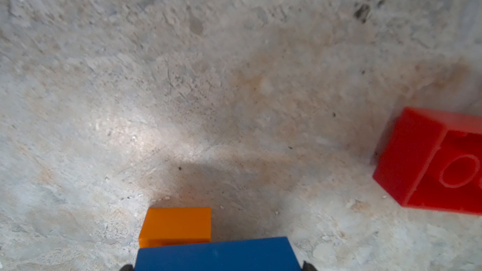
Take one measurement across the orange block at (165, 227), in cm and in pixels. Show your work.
Actual size ~ 3.1 cm
Opposite edges: (142, 227), (210, 227)
Size in pixels = 210 - 142 = 68 px
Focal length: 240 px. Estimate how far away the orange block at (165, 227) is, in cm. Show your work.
Distance from the camera = focal length * actual size / size in pixels = 240 * 3.1 / 68 = 10.9 cm
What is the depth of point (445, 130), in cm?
7.9
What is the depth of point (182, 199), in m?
0.120
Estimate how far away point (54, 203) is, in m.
0.121
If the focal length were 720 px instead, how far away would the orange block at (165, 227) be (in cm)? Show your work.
Distance from the camera = focal length * actual size / size in pixels = 720 * 3.1 / 68 = 32.8 cm
